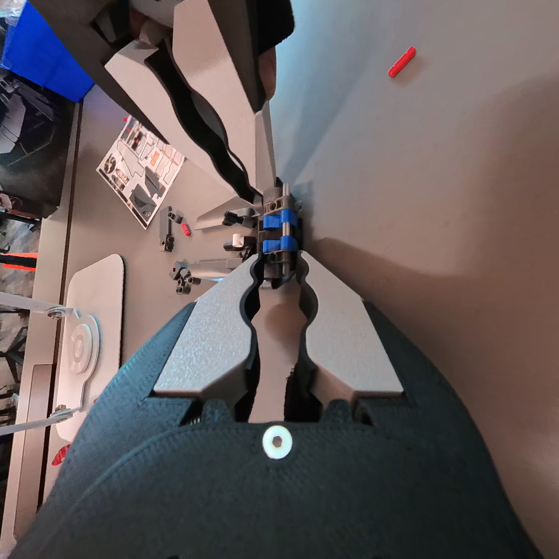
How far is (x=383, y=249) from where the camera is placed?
132 mm

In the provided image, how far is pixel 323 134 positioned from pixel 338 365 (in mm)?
157

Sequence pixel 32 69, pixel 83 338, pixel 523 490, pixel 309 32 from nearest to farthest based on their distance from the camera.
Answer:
pixel 523 490 → pixel 309 32 → pixel 83 338 → pixel 32 69

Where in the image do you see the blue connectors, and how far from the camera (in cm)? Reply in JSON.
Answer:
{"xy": [272, 222], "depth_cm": 15.0}

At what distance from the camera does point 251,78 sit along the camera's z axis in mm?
100

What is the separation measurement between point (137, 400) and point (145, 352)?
16mm

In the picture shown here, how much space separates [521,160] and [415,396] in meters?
0.120

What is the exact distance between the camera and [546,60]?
0.105 m

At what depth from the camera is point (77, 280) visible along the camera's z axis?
0.352 meters

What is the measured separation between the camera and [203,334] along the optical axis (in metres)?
0.079

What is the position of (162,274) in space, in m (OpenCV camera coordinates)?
(-0.122, -0.005, 0.244)

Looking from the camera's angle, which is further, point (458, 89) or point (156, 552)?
point (458, 89)

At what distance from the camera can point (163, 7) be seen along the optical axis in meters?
0.097

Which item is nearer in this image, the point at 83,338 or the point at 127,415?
the point at 127,415

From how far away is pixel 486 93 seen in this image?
116 mm

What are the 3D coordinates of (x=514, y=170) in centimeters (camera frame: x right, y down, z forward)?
(10.7, -4.9, 10.6)

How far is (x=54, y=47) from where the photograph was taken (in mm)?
372

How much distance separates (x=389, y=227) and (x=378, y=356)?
0.281 ft
